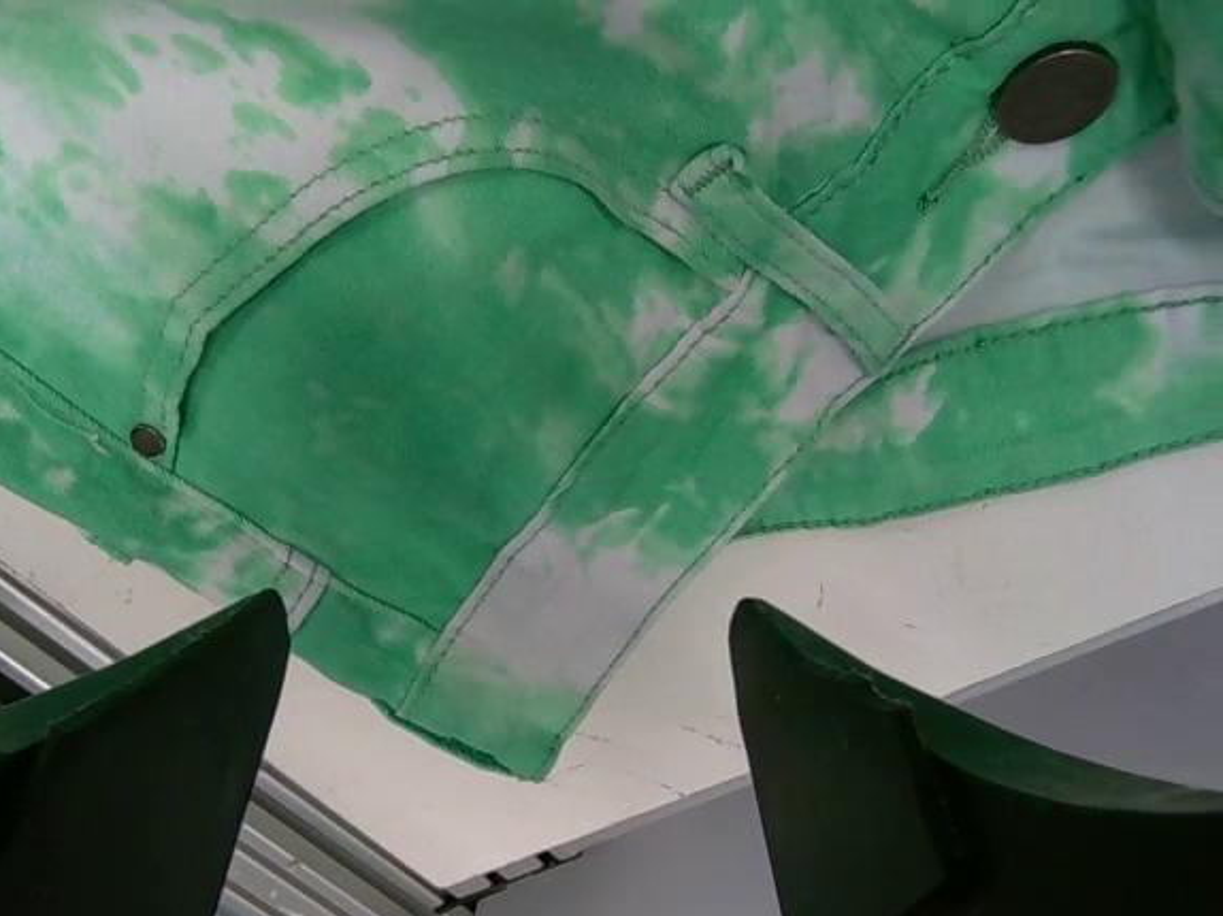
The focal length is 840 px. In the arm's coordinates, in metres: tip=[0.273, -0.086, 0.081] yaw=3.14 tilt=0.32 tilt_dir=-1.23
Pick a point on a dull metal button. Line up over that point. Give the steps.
Dull metal button: pixel (1053, 90)
Where the gripper would land: (532, 505)
Offset right in the image ≈ 0.086 m
Offset up in the image ≈ 0.081 m
Image right, in the arm's axes = (cos(yaw), sin(yaw)) = (cos(3.14), sin(3.14)) = (-1.000, 0.002)
Image up, in the arm's axes = (-sin(yaw), cos(yaw)) = (-0.002, -1.000)
Move = offset right · image right + offset up · image up = 0.086 · (-1.000, 0.002) + 0.081 · (-0.002, -1.000) = (-0.086, -0.081) m
New position = tip + move = (0.273, -0.086) + (-0.086, -0.081) = (0.187, -0.167) m
Distance to move = √((-0.086)² + (-0.081)²) = 0.118 m
Lined up before the move (within 0.02 m)? 0.118 ≥ 0.02, so no
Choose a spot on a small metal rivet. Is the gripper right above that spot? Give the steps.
Small metal rivet: pixel (148, 442)
Where the gripper would land: (532, 505)
Offset right in the image ≈ -0.081 m
Offset up in the image ≈ 0.013 m
Image right, in the arm's axes = (cos(yaw), sin(yaw)) = (cos(3.14), sin(3.14)) = (-1.000, 0.002)
Image up, in the arm's axes = (-sin(yaw), cos(yaw)) = (-0.002, -1.000)
Move = offset right · image right + offset up · image up = -0.081 · (-1.000, 0.002) + 0.013 · (-0.002, -1.000) = (0.081, -0.013) m
New position = tip + move = (0.273, -0.086) + (0.081, -0.013) = (0.354, -0.099) m
Distance to move = √(0.081² + (-0.013)²) = 0.082 m
Lined up (within 0.02 m)? 0.082 ≥ 0.02, so no
